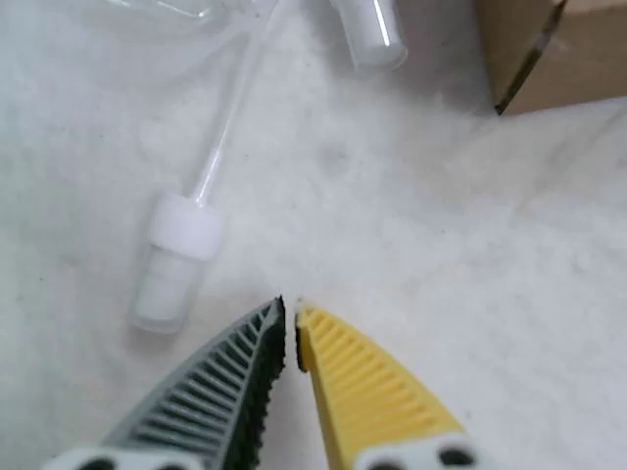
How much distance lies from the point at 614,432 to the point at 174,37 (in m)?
0.189

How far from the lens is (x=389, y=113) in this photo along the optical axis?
5.92 inches

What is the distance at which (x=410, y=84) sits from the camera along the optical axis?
0.495ft

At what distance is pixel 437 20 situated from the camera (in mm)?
152

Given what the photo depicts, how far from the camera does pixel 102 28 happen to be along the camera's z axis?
165 mm

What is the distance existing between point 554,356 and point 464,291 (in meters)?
0.030

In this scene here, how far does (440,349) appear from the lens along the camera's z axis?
0.137m

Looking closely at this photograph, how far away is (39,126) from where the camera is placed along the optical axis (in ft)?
0.544

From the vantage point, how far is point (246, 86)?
0.155 metres

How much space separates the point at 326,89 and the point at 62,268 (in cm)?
11.1

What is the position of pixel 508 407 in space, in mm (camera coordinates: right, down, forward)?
(58, 51, 131)

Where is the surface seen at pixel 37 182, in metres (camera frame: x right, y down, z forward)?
(-0.099, -0.019, 0.160)

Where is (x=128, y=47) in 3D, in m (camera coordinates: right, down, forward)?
(-0.068, -0.069, 0.163)

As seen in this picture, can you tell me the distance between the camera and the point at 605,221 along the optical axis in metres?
0.136

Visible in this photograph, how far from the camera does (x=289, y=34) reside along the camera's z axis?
156mm

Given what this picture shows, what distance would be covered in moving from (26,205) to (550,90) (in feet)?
0.583

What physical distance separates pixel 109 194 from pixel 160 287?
39mm

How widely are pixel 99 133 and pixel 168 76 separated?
1.30 inches
